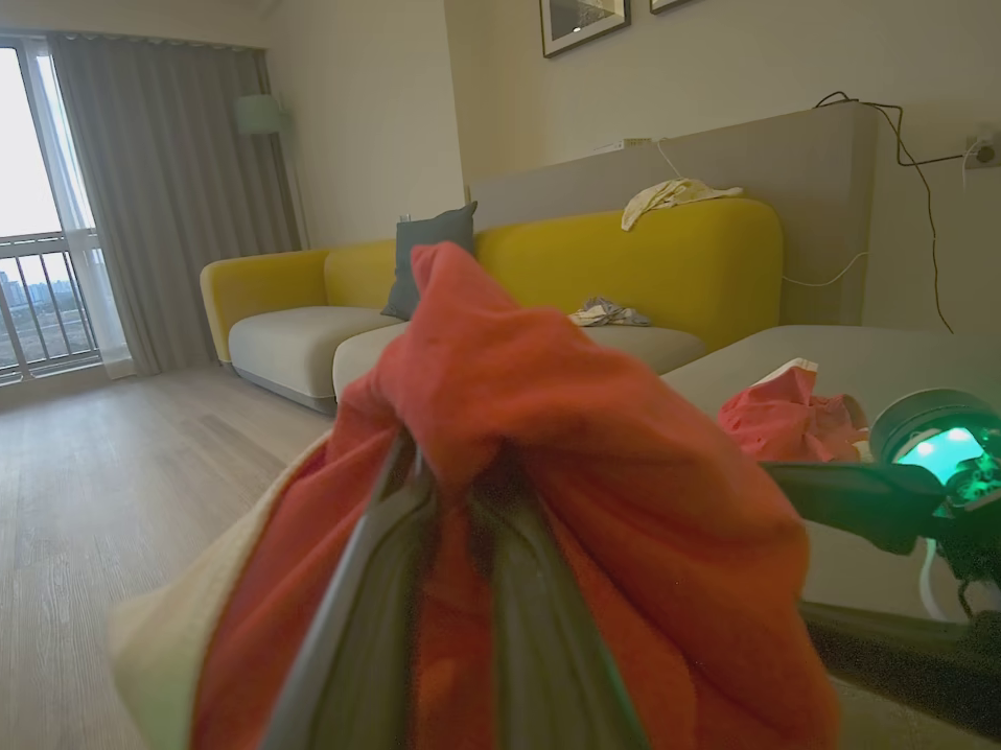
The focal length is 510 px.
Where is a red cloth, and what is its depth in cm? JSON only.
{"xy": [789, 426], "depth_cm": 49.5}
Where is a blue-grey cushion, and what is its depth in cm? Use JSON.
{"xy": [450, 228], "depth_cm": 191.2}
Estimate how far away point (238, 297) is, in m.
2.693
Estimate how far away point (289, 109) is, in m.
3.462
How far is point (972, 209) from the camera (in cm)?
128.5
